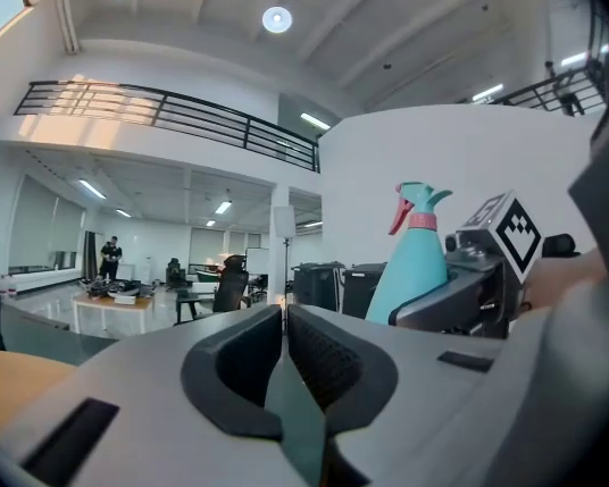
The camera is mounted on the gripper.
the point at (x=256, y=72) camera range: 229 centimetres
the point at (x=139, y=241) camera range: 424 centimetres
the point at (x=333, y=153) camera range: 284 centimetres
the point at (x=338, y=279) camera range: 207 centimetres
the point at (x=383, y=75) camera range: 315 centimetres
the point at (x=349, y=286) camera range: 161 centimetres
